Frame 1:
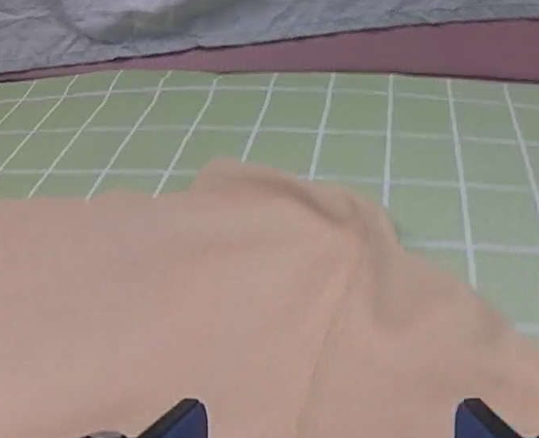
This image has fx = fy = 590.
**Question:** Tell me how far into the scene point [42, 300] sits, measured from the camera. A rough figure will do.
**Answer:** 10 inches

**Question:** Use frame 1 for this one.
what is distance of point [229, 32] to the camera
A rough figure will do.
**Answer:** 16 inches

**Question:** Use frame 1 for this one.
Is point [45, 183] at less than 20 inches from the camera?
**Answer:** yes

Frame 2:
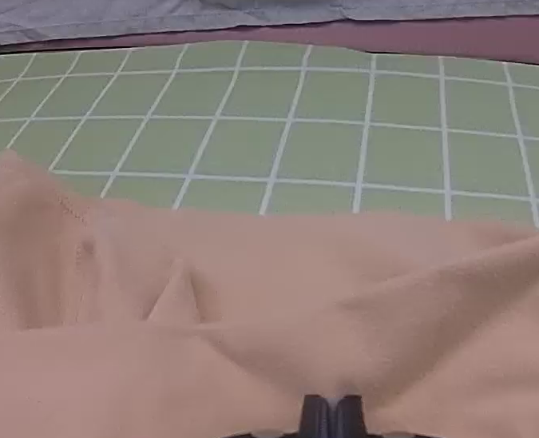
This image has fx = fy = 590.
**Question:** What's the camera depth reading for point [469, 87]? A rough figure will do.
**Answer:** 12 inches

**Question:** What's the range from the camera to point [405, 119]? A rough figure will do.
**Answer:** 11 inches

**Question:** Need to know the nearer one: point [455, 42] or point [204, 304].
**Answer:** point [204, 304]

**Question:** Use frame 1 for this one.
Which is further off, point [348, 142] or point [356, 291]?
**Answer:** point [348, 142]

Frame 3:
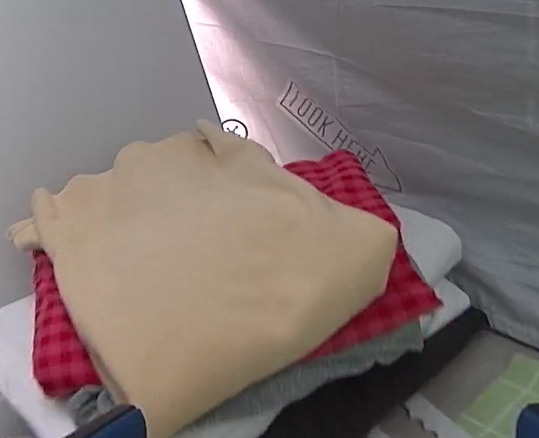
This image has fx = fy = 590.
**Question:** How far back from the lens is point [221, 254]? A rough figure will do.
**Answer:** 14 inches

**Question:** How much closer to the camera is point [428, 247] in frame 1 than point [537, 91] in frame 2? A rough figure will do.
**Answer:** 2 inches

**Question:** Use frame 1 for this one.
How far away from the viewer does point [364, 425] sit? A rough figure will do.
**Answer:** 7 inches

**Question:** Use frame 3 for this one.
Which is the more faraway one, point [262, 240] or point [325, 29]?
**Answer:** point [325, 29]

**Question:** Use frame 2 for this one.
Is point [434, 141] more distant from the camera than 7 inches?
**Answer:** yes

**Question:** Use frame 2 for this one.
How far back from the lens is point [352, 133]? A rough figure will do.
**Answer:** 11 inches

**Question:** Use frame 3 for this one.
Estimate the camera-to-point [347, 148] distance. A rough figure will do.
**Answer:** 21 inches

